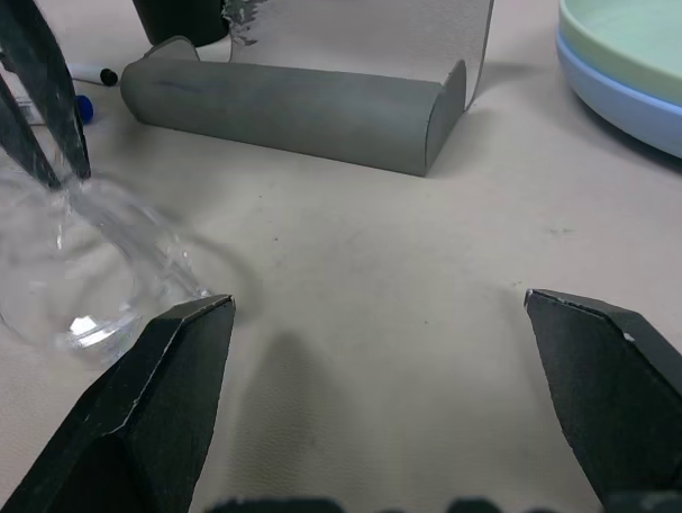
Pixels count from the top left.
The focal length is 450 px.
the light blue plate at (616, 98) camera range: 156 mm
the point at (365, 47) camera range: 219 mm
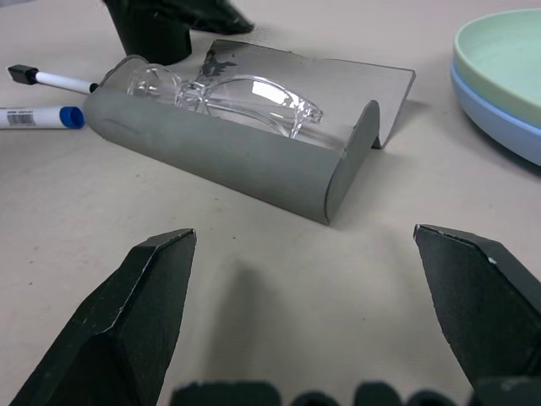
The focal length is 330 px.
the case at (254, 161) camera range: 137 mm
the point at (356, 185) camera range: 153 mm
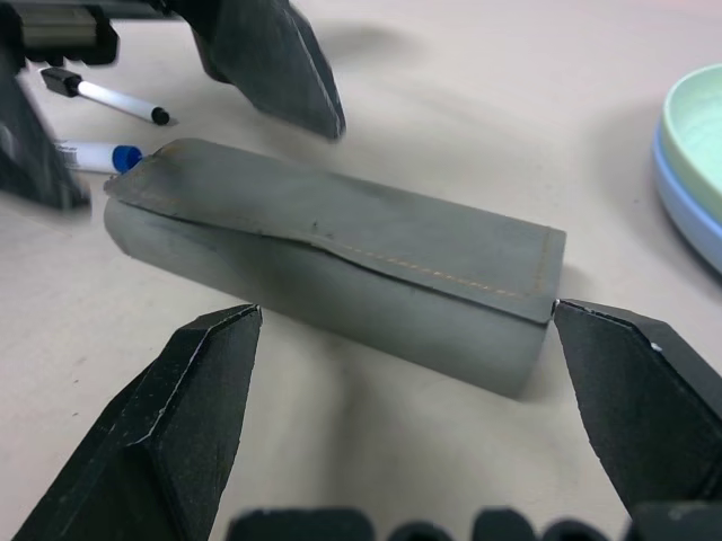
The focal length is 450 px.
the case at (339, 259) camera range: 128 mm
the point at (27, 450) camera range: 117 mm
